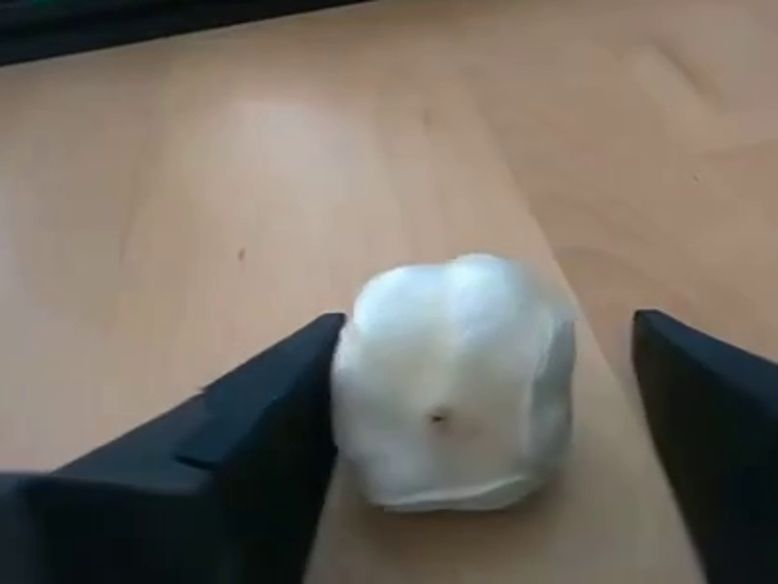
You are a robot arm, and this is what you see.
1. Can I get the width of the garlic bulb at (454, 362)? Round it.
about 3 cm
2. I'd like the distance from the camera to the garlic bulb at (454, 362). Round it.
about 8 cm
